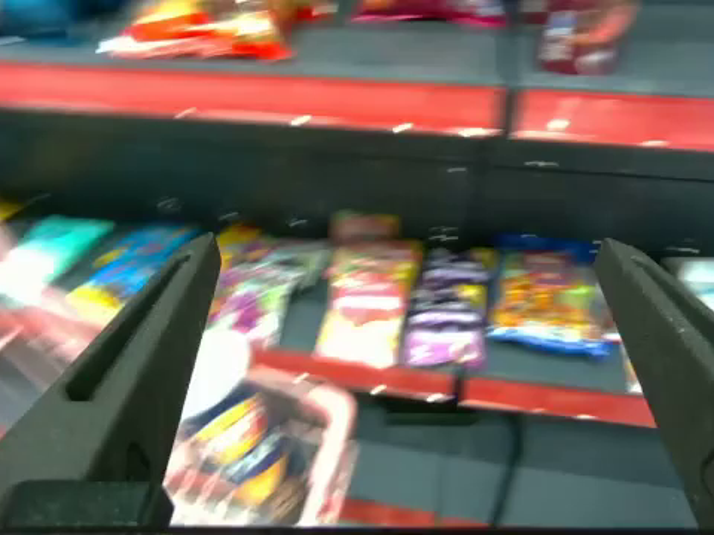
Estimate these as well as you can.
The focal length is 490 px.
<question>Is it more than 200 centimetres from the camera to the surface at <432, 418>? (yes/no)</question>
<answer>no</answer>
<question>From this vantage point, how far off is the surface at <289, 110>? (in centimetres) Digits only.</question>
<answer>44.8</answer>
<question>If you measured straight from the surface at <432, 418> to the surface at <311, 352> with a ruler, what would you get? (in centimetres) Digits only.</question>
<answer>43.8</answer>
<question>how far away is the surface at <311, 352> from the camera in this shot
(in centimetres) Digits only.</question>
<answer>71.4</answer>
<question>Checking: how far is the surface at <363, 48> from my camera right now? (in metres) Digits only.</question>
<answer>0.485</answer>
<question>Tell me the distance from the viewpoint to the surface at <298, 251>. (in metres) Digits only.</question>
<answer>0.876</answer>
